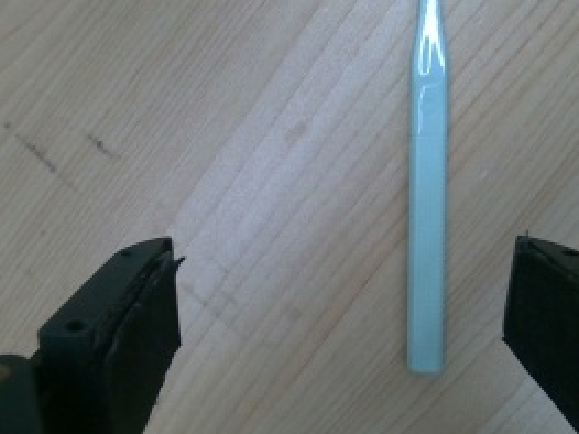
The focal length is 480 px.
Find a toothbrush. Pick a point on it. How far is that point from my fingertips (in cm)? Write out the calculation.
Where the fingertips would meet: pixel (331, 272), depth ≈ 11.4 cm
Toothbrush: pixel (428, 67), depth ≈ 16.5 cm
Ahead = object depth − fingertip depth = 16.5 − 11.4 = 5.1 cm
Right of the fingertips ≈ 3.8 cm
Down from the fingertips ≈ -6.7 cm
Total distance = √(ahead² + right² + down²) = √(5.1² + 3.8² + (-6.7)²) = 9.2 cm
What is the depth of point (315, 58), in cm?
17.4
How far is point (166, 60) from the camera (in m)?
0.183
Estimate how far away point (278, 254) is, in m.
0.184
